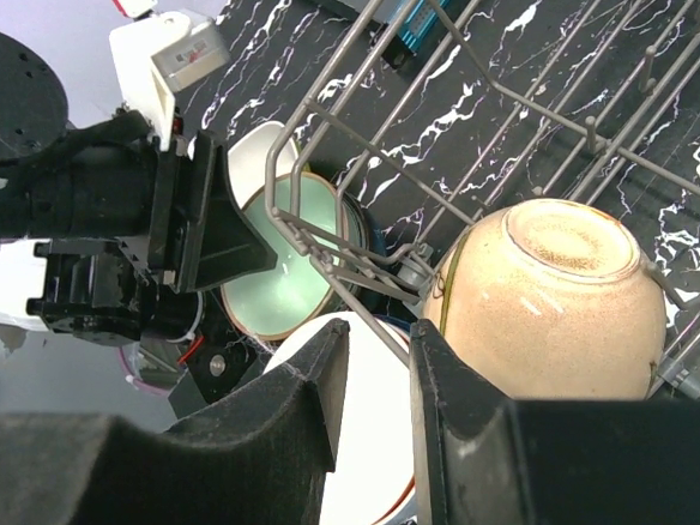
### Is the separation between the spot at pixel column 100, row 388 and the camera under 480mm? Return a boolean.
false

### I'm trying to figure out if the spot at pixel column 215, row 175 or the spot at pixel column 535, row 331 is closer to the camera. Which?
the spot at pixel column 535, row 331

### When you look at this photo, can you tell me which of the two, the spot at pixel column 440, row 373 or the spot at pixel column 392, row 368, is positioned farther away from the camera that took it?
the spot at pixel column 392, row 368

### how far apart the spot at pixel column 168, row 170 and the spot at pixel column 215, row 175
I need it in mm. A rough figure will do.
approximately 27mm

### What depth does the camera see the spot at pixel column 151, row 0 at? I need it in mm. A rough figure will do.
approximately 301mm

